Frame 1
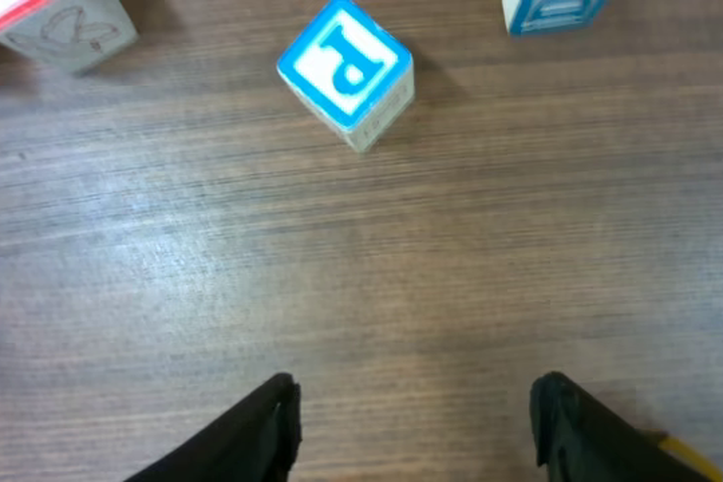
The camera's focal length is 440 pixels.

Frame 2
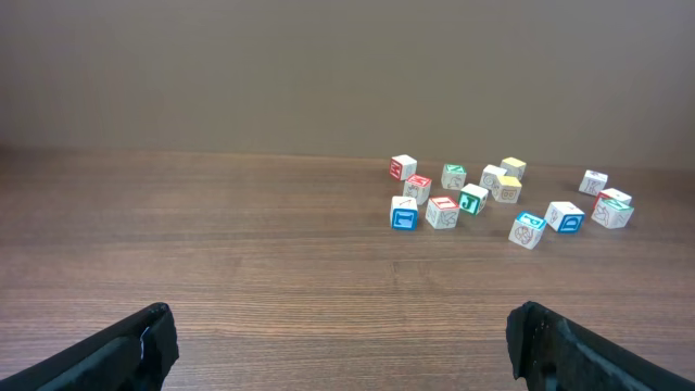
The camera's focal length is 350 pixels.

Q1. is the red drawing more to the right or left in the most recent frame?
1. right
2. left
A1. 1

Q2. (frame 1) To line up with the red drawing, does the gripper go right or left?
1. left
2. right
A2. 1

